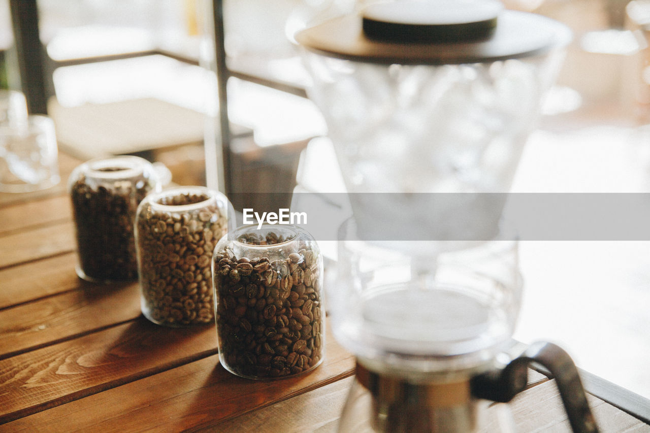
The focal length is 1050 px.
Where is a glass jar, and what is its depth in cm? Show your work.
Position in the image: (268, 301)
Endpoints: (266, 224), (272, 376)
Size in pixels = sqrt((272 - 266)^2 + (376 - 224)^2) = 152 px
Real size: about 10.7 cm
Distance = focal length * real size / size in pixels = 1050 * 10.7 / 152 = 73.9 cm
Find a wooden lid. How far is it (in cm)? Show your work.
Position in the image: (434, 53)
Endpoints: (299, 43), (569, 37)
Size in pixels = sqrt((569 - 299)^2 + (43 - 37)^2) = 270 px
Real size: about 13.1 cm
Distance = focal length * real size / size in pixels = 1050 * 13.1 / 270 = 50.9 cm
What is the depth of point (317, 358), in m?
0.77
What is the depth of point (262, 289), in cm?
72.2
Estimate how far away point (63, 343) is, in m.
0.81
